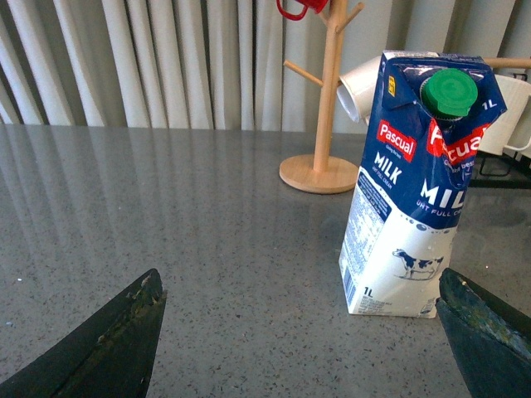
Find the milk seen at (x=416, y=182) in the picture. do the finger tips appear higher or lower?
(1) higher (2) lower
(2)
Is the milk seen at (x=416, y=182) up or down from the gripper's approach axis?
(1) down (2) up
(1)
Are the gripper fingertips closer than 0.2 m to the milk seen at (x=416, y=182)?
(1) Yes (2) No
(1)
